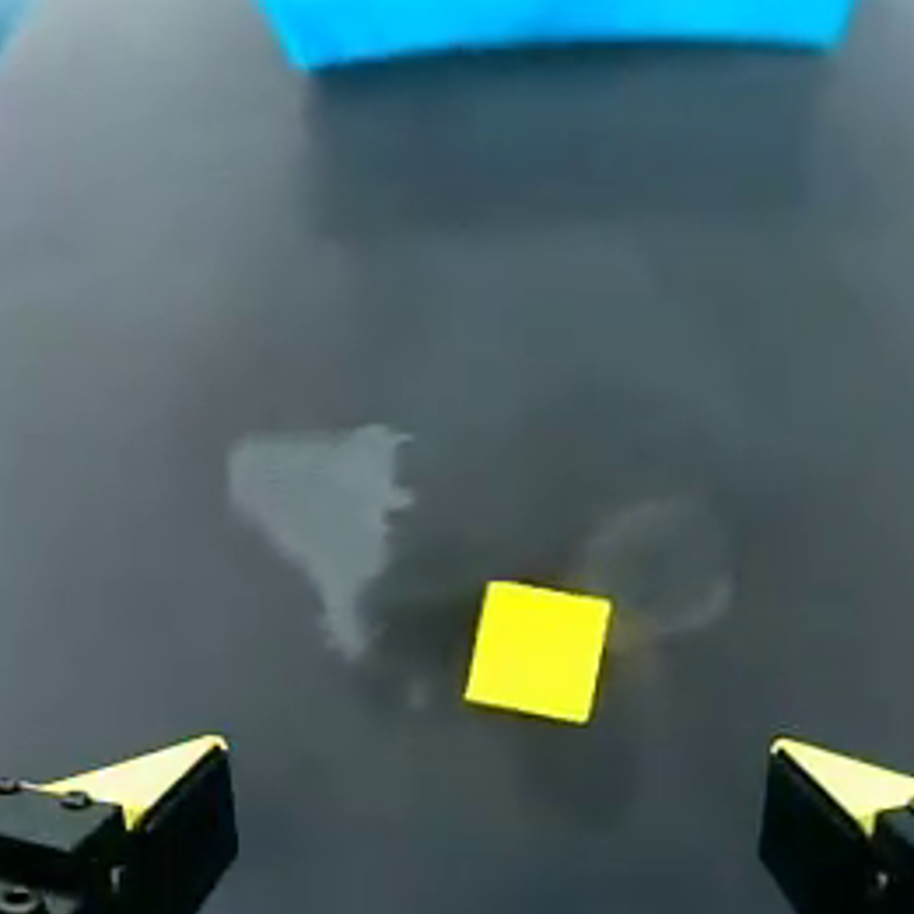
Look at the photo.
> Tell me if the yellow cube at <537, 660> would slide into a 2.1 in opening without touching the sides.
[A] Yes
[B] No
A
